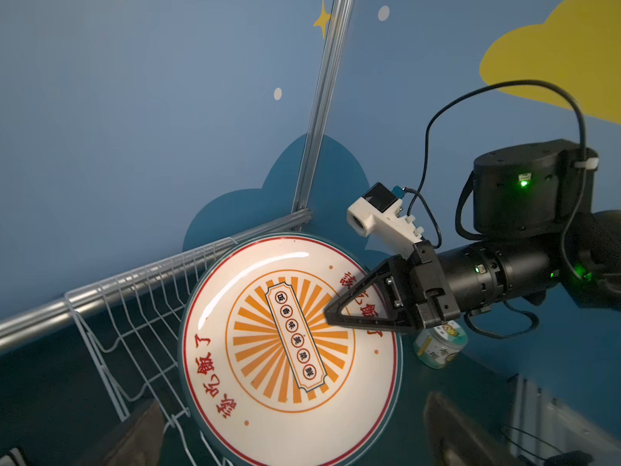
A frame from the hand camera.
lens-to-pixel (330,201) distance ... 34 inches
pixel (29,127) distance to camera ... 13 inches
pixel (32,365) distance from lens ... 15 inches
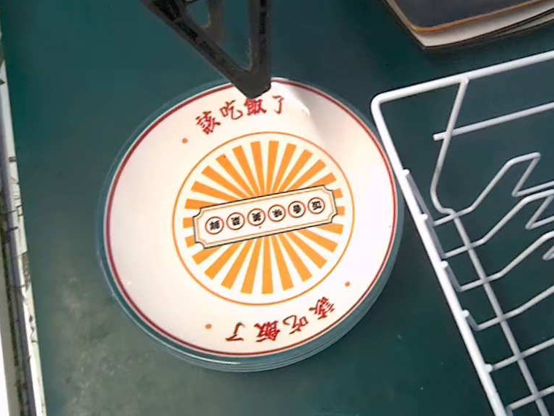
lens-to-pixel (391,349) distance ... 13 inches
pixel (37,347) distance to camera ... 14 inches
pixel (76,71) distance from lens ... 18 inches
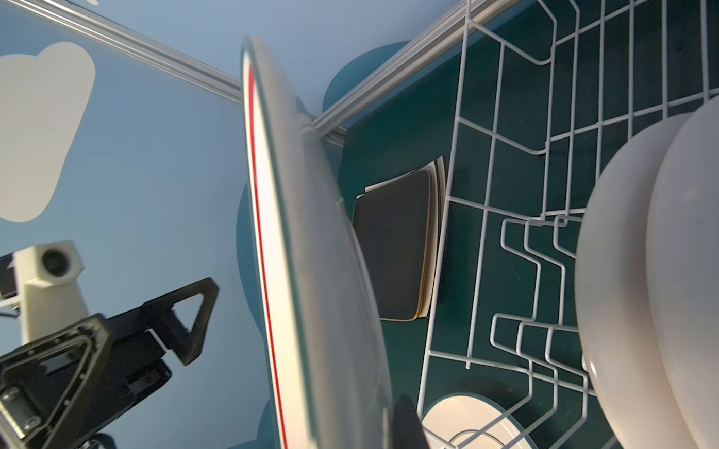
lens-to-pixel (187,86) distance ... 30 inches
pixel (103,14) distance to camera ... 26 inches
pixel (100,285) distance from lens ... 25 inches
